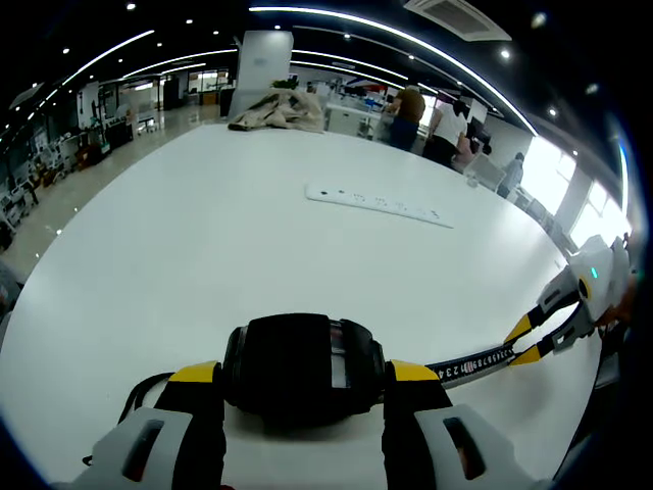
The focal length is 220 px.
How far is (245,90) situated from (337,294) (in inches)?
44.22

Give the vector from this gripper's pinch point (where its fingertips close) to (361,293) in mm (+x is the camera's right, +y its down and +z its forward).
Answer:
(46, -24, 96)

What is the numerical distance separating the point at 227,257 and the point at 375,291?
0.160m

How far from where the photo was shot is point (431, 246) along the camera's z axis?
0.299 m

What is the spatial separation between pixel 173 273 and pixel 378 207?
0.317 meters

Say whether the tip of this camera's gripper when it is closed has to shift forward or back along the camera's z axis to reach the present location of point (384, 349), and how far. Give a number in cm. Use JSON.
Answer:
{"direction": "forward", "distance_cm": 5.5}

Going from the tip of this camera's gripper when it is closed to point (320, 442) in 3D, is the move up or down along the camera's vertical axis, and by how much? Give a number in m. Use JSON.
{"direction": "down", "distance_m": 0.068}

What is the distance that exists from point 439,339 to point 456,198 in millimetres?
519

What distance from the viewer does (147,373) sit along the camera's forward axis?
0.379ft

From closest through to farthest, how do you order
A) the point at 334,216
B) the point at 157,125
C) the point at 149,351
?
1. the point at 149,351
2. the point at 334,216
3. the point at 157,125

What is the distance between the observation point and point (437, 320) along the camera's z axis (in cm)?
20.1

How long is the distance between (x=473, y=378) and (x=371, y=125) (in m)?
3.389

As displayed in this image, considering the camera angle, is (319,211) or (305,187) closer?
(319,211)

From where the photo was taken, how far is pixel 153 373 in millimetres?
117

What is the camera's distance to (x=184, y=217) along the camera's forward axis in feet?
0.826

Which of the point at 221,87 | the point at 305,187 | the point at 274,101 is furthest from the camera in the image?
the point at 221,87

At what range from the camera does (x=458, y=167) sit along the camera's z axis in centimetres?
226.8

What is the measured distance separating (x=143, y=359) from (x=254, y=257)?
15.2cm

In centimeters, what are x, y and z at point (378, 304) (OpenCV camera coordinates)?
(6.5, 4.5, 20.5)

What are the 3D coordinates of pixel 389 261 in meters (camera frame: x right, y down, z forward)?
(0.094, 0.003, 0.255)

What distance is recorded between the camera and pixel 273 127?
0.708 metres

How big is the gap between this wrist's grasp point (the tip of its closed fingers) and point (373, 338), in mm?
81

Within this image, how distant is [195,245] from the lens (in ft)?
0.722

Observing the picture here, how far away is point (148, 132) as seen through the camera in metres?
3.201

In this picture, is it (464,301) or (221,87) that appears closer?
(464,301)

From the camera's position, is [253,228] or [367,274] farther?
[253,228]

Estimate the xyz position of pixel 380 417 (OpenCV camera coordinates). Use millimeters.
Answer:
(51, 120, 127)
